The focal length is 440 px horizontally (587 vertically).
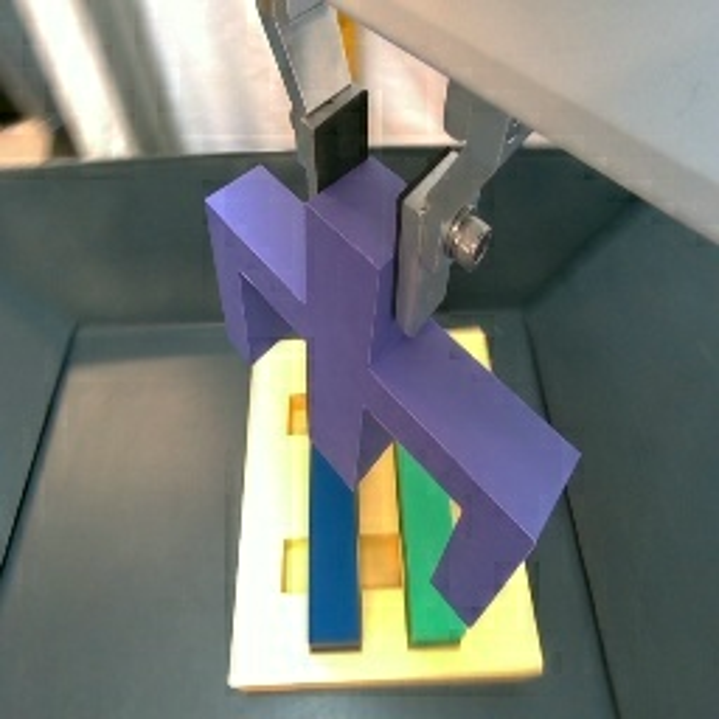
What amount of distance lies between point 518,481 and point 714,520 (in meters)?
0.298

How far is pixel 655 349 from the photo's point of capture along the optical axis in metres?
0.387

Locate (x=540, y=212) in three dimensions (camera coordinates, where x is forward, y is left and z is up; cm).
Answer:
(45.0, -19.5, 11.4)

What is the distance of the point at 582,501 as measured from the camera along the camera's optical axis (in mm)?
404

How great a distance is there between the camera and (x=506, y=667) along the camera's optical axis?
31.7 centimetres

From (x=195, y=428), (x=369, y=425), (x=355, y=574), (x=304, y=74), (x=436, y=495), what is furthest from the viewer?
(x=195, y=428)

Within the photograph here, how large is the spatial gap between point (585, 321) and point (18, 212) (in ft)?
1.879

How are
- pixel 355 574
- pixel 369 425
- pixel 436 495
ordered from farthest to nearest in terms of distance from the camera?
pixel 436 495 > pixel 355 574 > pixel 369 425

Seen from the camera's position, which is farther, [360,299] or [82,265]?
[82,265]

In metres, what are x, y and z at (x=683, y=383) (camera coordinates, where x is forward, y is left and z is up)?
(0.363, -0.278, -0.015)

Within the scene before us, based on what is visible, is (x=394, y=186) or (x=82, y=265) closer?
(x=394, y=186)

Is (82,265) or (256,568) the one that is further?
(82,265)

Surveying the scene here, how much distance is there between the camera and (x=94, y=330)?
0.515 meters

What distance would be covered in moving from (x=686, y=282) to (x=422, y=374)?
1.177 ft

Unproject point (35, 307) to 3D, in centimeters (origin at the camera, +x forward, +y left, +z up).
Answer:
(48.4, 35.3, 4.3)

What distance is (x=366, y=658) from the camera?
321 mm

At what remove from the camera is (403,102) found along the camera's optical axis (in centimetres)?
51.6

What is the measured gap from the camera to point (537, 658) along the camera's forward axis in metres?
0.319

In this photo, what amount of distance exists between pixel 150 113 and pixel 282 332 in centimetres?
35.5

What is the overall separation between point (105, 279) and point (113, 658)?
0.934ft

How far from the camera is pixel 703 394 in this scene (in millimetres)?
350

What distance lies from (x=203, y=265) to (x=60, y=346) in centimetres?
18.7

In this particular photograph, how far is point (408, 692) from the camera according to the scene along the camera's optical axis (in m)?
0.359
